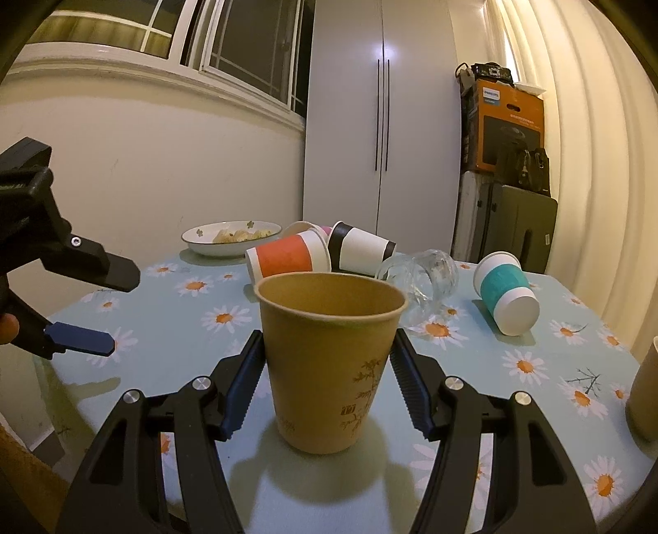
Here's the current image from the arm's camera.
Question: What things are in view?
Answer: paper cups, a clear glass, a bowl, a table, a cabinet, a suitcase, a box, curtains, windows, gripper jaws

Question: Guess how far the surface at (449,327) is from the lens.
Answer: Roughly 24.7cm

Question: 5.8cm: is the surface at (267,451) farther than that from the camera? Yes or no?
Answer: Yes

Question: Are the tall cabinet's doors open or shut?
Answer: shut

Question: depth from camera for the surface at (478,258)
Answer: Roughly 114.0cm

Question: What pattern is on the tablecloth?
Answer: It has white daisies with orange centres on a pale blue background.

